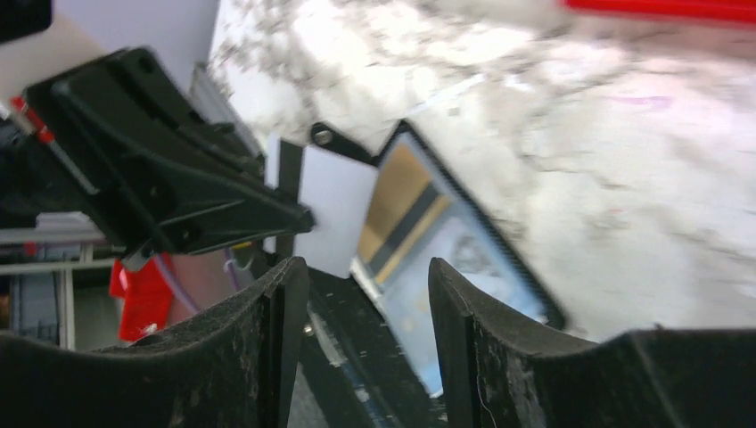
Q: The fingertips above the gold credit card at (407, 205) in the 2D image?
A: no
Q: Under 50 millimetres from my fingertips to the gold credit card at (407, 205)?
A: no
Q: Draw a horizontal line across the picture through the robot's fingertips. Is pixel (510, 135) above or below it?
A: above
